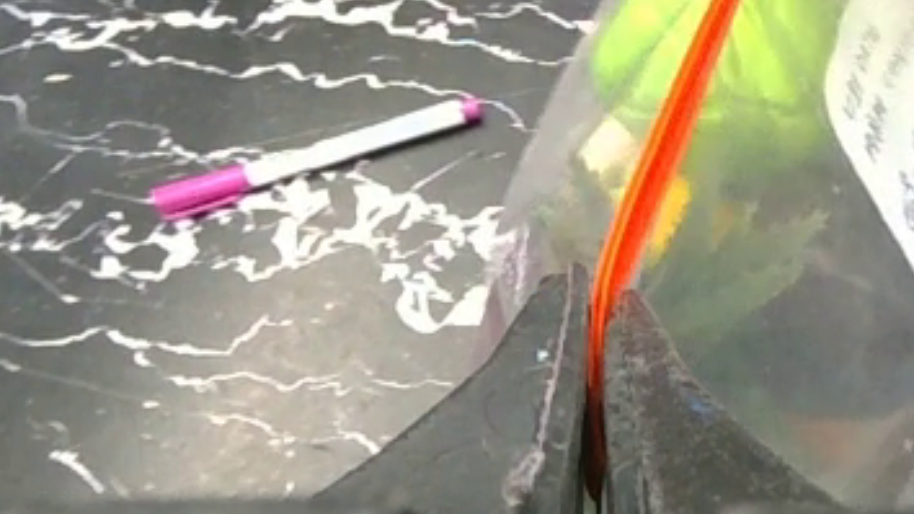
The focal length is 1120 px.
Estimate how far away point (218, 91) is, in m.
0.50
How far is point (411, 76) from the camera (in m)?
0.49
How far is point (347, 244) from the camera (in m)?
0.45
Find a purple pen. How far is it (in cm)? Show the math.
Pixel: (192, 197)
Edges: (157, 206), (482, 111)
Span in the image = sqrt((482 - 157)**2 + (206 - 111)**2) = 339 px
Actual span ~ 13.9 cm
Distance from the camera = focal length * actual span / span in the image = 1120 * 13.9 / 339 = 45.9 cm
